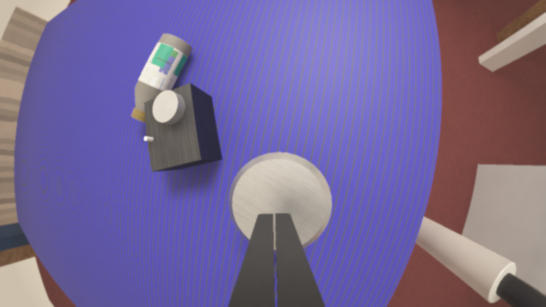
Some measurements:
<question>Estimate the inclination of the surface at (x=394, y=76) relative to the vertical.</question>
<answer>Approx. 90 deg</answer>
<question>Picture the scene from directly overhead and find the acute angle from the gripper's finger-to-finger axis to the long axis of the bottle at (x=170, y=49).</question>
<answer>Approx. 63 deg</answer>
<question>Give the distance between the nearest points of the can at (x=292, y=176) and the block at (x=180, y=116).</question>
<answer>Approx. 57 mm</answer>
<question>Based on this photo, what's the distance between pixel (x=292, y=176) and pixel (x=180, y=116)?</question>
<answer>Approx. 145 mm</answer>
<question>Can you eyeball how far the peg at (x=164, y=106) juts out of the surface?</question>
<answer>Approx. 14 mm</answer>
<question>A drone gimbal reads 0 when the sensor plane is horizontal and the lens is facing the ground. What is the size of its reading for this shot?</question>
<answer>Approx. 9 deg</answer>
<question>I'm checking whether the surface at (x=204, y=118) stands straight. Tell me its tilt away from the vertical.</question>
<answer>Approx. 0 deg</answer>
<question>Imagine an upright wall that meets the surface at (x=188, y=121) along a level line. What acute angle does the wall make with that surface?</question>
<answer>Approx. 90 deg</answer>
